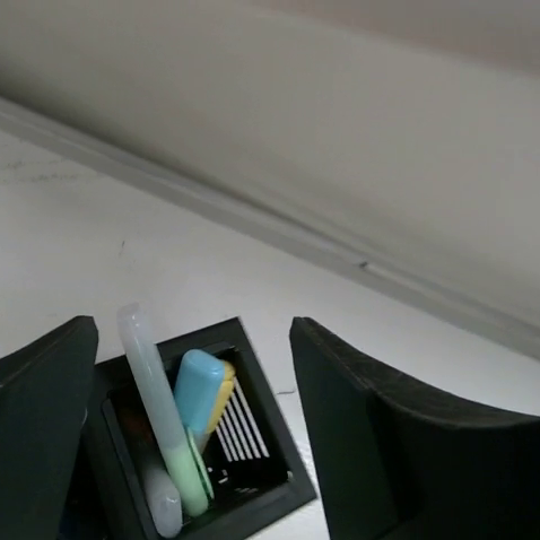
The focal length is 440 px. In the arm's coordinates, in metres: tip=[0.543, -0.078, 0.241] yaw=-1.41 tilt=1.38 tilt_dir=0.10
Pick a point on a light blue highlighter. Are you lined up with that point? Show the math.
Light blue highlighter: pixel (200, 377)
Spot straight below the gripper: (151, 379)
Gap right in the image ≈ 0.026 m
Gap up in the image ≈ 0.004 m
Image right, in the arm's axes = (cos(yaw), sin(yaw)) = (cos(-1.41), sin(-1.41)) = (0.160, -0.987)
Image up, in the arm's axes = (-sin(yaw), cos(yaw)) = (0.987, 0.160)
Move = gap right × image right + gap up × image up = 0.026 × (0.160, -0.987) + 0.004 × (0.987, 0.160) = (0.008, -0.025) m
Goal = tip + move = (0.543, -0.078) + (0.008, -0.025) = (0.551, -0.103) m
Distance to move = √(0.008² + (-0.025)²) = 0.026 m
Lined up (within 0.02 m)? 0.026 ≥ 0.02, so no
